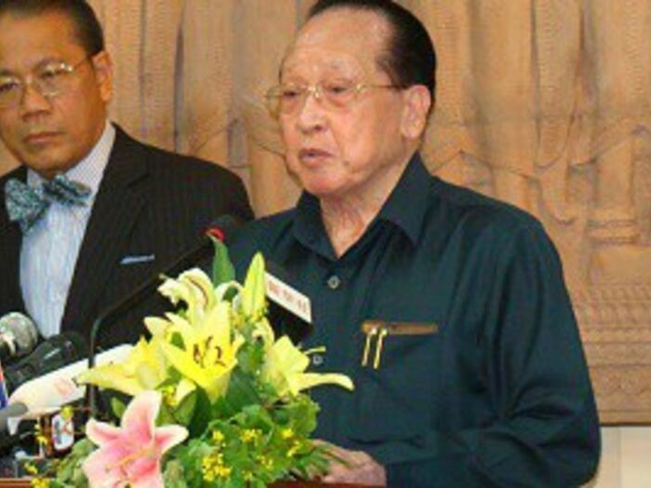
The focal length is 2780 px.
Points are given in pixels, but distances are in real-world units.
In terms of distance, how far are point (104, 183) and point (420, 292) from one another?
5.69 ft

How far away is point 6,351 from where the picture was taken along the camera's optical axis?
432cm

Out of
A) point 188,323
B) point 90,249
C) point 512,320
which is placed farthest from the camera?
point 90,249

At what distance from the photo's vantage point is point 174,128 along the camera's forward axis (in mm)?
7290

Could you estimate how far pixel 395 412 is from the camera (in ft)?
15.3

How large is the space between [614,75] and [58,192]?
1.41 meters

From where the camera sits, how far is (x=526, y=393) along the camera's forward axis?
452 centimetres

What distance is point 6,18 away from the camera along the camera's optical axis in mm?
6450

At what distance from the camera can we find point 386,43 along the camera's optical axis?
511 cm

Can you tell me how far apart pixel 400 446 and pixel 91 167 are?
222 cm

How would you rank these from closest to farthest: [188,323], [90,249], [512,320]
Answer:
[188,323], [512,320], [90,249]

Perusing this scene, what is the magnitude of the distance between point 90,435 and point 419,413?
50.0 inches

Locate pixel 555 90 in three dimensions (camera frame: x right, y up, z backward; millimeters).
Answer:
(565, 377, -6834)

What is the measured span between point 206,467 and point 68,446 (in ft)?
1.70

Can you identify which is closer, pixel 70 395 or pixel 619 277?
pixel 70 395

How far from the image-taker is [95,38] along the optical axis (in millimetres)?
6607

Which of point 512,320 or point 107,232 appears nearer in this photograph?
point 512,320

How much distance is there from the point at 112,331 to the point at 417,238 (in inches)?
49.5

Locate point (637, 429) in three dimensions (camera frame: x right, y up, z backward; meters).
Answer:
(0.77, -0.46, -6.83)

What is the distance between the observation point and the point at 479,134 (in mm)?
6916

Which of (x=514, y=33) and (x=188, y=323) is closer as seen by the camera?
(x=188, y=323)

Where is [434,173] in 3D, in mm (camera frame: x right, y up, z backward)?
(271, 175, -6922)

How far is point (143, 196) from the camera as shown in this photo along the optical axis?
20.8ft
